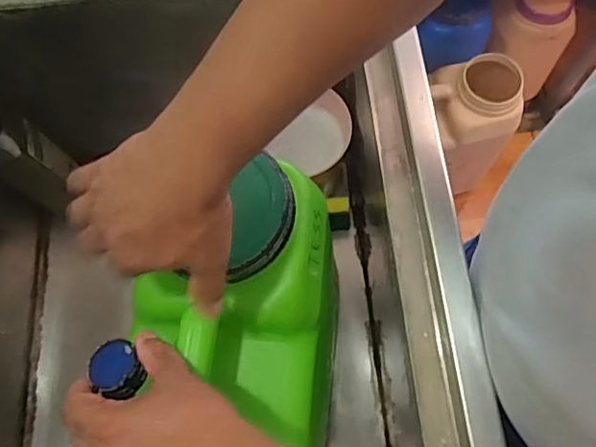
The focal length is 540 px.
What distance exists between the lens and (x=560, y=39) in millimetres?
1120

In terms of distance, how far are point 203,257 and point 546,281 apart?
212 millimetres

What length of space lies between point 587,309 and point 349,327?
2.588 ft

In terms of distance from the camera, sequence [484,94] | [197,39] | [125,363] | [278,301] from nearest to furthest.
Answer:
[125,363], [278,301], [197,39], [484,94]

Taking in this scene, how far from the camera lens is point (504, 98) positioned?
1.005 meters

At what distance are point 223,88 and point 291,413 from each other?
11.88 inches

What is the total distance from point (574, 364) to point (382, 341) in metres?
0.571

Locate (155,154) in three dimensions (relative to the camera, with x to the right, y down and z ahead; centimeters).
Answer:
(-8.2, -4.1, 31.5)

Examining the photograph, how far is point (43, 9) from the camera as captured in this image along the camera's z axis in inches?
23.06

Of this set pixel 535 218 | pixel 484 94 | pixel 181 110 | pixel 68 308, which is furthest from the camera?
pixel 484 94

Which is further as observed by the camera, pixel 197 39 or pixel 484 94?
pixel 484 94

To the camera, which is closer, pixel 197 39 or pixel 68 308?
pixel 197 39

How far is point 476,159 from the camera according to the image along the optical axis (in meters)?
1.365

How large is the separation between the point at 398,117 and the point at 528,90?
97.4cm

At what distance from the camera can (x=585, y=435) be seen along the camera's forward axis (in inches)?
10.00

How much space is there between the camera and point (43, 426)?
828mm

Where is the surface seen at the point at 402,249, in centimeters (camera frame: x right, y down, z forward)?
(9.2, 2.2, 46.6)

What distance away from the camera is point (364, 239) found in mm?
886

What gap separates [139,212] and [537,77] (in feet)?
3.893

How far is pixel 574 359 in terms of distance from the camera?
0.917 ft

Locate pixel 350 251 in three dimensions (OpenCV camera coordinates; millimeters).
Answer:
(96, 48, 961)

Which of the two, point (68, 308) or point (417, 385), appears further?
point (68, 308)

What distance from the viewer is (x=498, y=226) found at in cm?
37.5
